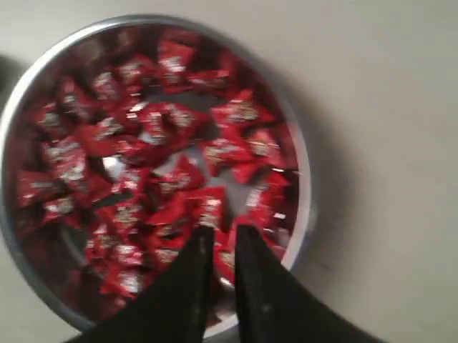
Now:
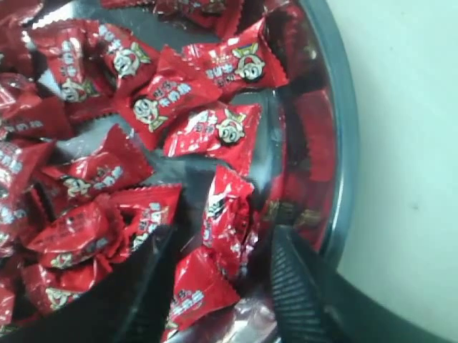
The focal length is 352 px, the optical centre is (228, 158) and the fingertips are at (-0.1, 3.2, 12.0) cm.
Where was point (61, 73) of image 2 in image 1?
[151, 130]
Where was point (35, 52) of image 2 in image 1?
[137, 123]
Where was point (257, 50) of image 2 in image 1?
[252, 104]
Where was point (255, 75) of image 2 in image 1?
[253, 117]
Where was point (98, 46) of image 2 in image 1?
[169, 114]
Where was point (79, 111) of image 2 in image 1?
[163, 150]
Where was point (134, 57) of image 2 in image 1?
[187, 117]
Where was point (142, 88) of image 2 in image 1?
[194, 133]
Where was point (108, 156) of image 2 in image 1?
[180, 172]
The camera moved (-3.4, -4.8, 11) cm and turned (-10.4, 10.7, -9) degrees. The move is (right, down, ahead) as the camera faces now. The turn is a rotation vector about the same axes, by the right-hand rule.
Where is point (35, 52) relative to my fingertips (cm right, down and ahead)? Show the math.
In image 1: (137, 123)
Lens distortion: small
With the camera's turn undone = (137, 123) rotated by (10.4, -10.7, 9) degrees = (70, 31)
Shift in x = 70 - 35 = 35 px
Pixels from centre = 70 - 228 = -158 px
Depth = (focal length * move right - pixels from centre * move ahead) / shift = (352 * (-3.4) - (-158) * 11) / 35 = (-1196.8 - (-1738)) / 35 = 541.2 / 35 = 15.5 cm
Right of the camera = (x - centre x) * depth / focal length = (35 - 228) * 15.5 / 352 = -8.5 cm
Down from the camera = (y - centre y) * depth / focal length = (52 - 158) * 15.5 / 352 = -4.7 cm
Offset = (right, down, depth) - fingertips = (-8.5, -4.7, 15.5) - (-0.1, 3.2, 12.0) = (-8.4, -7.9, 3.5) cm
Between the fingers? no
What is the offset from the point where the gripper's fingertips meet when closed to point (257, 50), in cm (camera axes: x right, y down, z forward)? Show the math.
In image 1: (252, 104)
Lens distortion: small
With the camera's turn undone = (252, 104) rotated by (10.4, -10.7, 9) degrees = (200, 35)
Shift in x = 200 - 257 = -57 px
Pixels from centre = 200 - 228 = -28 px
Depth = (focal length * move right - pixels from centre * move ahead) / shift = (352 * (-3.4) - (-28) * 11) / (-57) = (-1196.8 - (-308)) / (-57) = -888.8 / (-57) = 15.6 cm
Right of the camera = (x - centre x) * depth / focal length = (257 - 228) * 15.6 / 352 = 1.3 cm
Down from the camera = (y - centre y) * depth / focal length = (50 - 158) * 15.6 / 352 = -4.8 cm
Offset = (right, down, depth) - fingertips = (1.3, -4.8, 15.6) - (-0.1, 3.2, 12.0) = (1.4, -8.0, 3.6) cm
Between the fingers? no
